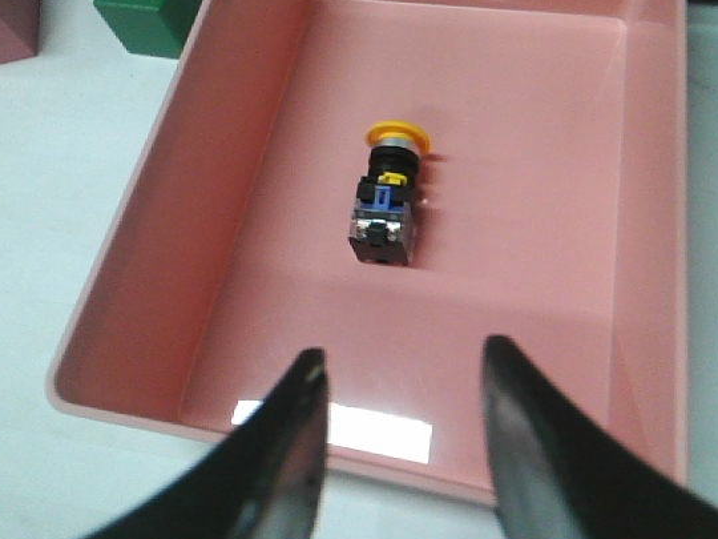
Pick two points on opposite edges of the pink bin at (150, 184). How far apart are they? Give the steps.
True size ≈ 23.8 cm
Opposite edges: (122, 206), (684, 206)
Size in the image = 684 - 122 = 562 px
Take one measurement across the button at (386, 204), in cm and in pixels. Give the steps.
True size ≈ 8.0 cm
Opposite edges: (377, 263), (400, 122)
Size in the image = sqrt((400 - 377)^2 + (263 - 122)^2) = 143 px
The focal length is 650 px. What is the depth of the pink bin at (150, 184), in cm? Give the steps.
Depth = focal length * true size / size in the image = 650 * 23.8 / 562 = 27.5 cm
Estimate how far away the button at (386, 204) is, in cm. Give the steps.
Depth = focal length * true size / size in the image = 650 * 8.0 / 143 = 36.4 cm
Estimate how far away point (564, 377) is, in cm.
33.0
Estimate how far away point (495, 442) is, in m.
0.094
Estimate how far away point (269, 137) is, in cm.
41.4
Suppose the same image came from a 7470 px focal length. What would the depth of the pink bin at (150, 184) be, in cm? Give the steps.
Depth = focal length * true size / size in the image = 7470 * 23.8 / 562 = 316.3 cm
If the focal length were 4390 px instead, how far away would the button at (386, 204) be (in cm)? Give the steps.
Depth = focal length * true size / size in the image = 4390 * 8.0 / 143 = 245.6 cm
